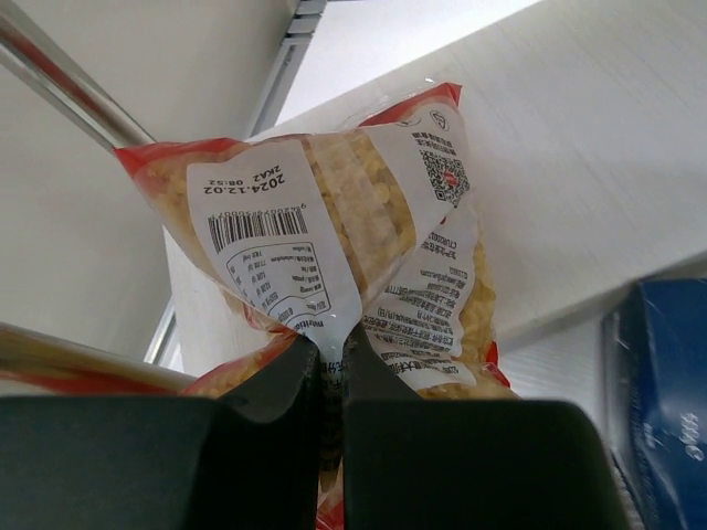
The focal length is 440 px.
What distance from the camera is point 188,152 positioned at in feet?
0.514

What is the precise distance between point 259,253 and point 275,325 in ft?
0.075

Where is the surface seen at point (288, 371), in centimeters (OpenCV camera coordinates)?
(-1.4, 2.2, 9.3)

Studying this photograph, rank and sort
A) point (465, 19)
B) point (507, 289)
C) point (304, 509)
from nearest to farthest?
point (304, 509), point (507, 289), point (465, 19)

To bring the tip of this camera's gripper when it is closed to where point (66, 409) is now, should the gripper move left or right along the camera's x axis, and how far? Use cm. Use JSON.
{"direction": "left", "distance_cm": 1.6}

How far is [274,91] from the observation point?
45.1 cm

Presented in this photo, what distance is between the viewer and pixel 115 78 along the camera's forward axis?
323mm

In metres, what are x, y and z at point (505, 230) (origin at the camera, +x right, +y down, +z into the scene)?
(0.082, -0.021, 0.233)

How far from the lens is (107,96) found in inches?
9.11

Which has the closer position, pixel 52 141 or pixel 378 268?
pixel 378 268

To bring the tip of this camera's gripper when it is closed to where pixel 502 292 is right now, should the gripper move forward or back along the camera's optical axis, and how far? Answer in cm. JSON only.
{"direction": "forward", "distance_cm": 7.1}

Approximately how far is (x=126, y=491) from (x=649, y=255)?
24.0 centimetres

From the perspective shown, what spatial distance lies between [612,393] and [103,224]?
1.189 feet

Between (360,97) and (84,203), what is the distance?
0.710 feet

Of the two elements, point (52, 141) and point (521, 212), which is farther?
point (52, 141)

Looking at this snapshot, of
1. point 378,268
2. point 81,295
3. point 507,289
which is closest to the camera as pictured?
point 378,268

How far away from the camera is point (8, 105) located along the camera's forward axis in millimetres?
261

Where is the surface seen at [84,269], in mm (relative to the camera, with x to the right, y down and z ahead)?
(-204, 1, 326)

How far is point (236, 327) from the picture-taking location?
25.2 centimetres

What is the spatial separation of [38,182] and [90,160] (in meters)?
0.042

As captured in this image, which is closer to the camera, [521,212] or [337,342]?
[337,342]

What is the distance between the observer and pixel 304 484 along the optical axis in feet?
0.230

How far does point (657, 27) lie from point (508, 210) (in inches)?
5.94

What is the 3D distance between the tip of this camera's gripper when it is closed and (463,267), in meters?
0.055

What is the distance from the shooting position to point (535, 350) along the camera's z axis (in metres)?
0.269

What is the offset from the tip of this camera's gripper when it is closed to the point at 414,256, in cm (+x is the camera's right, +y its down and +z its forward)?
(2.8, -2.1, 0.7)

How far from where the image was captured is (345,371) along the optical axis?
0.093m
